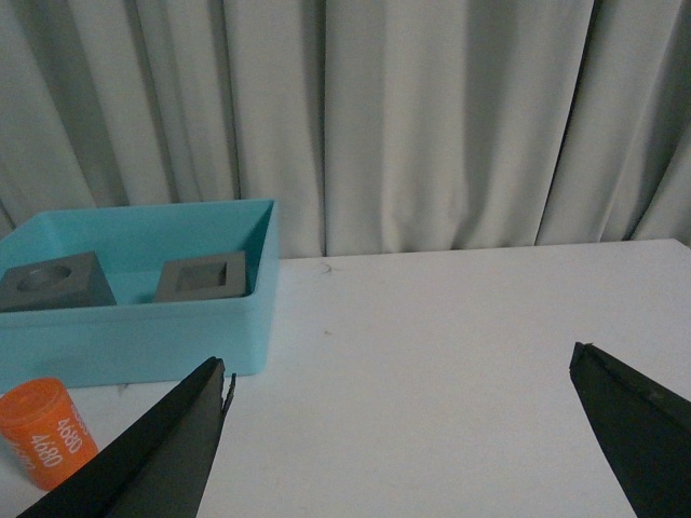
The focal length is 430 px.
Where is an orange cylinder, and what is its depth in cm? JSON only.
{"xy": [44, 431], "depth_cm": 31.3}
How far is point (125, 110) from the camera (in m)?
0.518
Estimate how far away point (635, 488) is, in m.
0.082
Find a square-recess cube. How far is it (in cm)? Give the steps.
Position in the image: (217, 275)
Endpoints: (159, 283), (245, 273)
Apparent size = √((245 - 159)² + (283 - 273)²) = 87 px
True size ≈ 9.0 cm
Depth = focal length × true size / apparent size = 430 × 9.0 / 87 = 44.5 cm
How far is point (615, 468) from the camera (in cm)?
8.7
